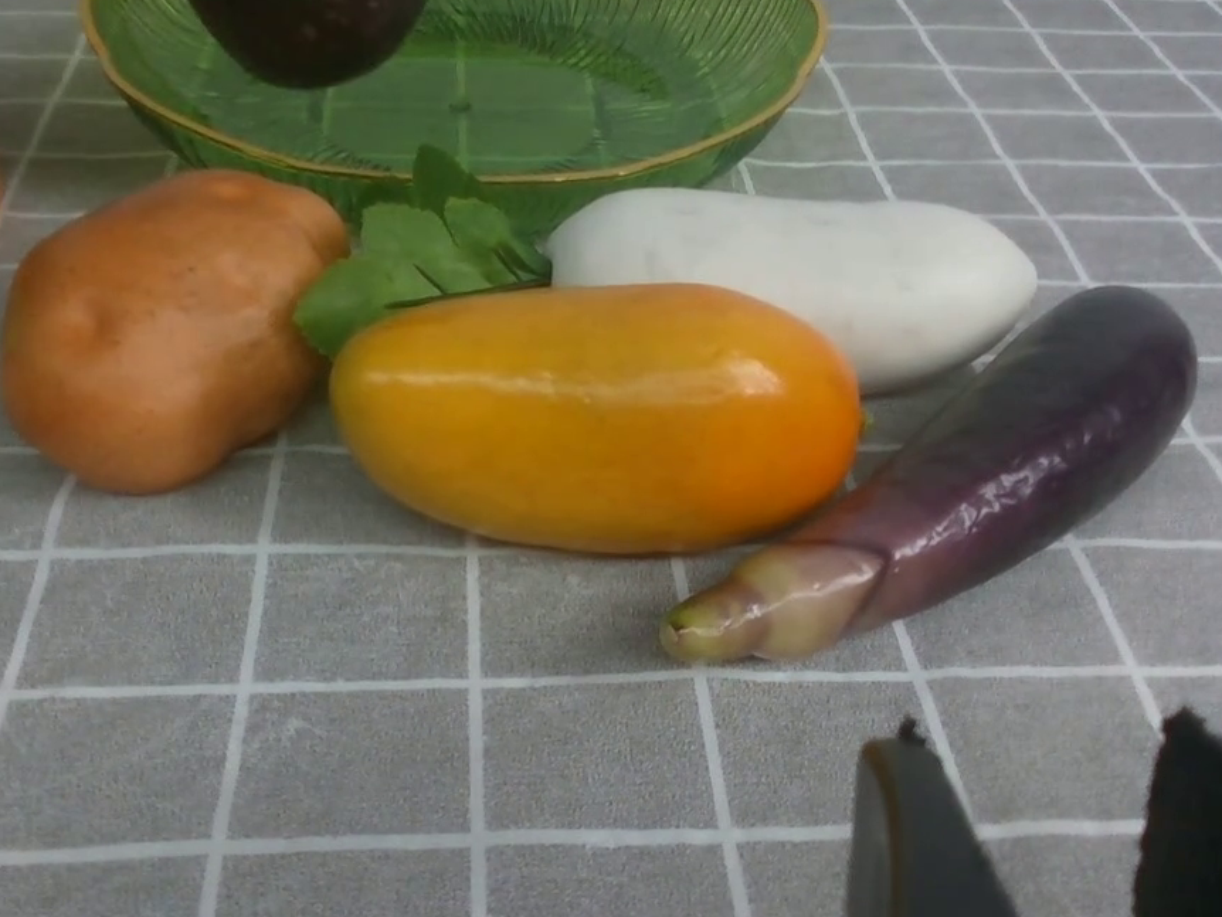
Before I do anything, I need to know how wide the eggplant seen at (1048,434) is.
I'd estimate 3.4 cm.

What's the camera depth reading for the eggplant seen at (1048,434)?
The depth is 28.8 cm.

